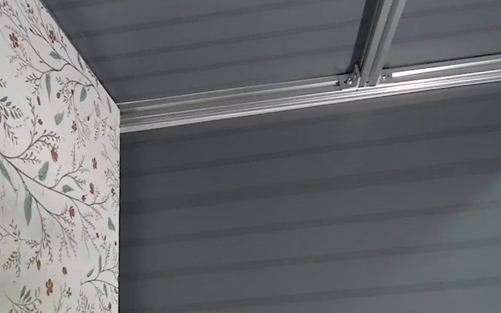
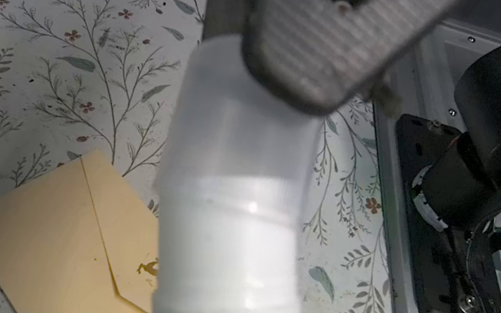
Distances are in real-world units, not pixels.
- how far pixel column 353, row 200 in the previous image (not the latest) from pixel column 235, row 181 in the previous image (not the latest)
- 202 millimetres
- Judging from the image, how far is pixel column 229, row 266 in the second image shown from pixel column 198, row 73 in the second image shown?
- 29 millimetres
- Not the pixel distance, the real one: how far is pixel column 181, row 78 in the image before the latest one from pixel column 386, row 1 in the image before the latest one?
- 342 millimetres
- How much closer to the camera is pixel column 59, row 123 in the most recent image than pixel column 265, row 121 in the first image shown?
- 459 millimetres
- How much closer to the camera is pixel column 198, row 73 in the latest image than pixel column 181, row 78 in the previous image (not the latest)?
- 683 millimetres
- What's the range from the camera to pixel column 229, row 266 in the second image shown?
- 60 millimetres
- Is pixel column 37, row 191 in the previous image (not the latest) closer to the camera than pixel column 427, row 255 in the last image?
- nope
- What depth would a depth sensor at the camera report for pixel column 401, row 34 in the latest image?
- 63 millimetres
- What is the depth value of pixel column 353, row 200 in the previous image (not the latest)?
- 729 millimetres
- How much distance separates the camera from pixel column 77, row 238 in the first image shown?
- 540 millimetres
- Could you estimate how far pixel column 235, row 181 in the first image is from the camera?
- 760 millimetres
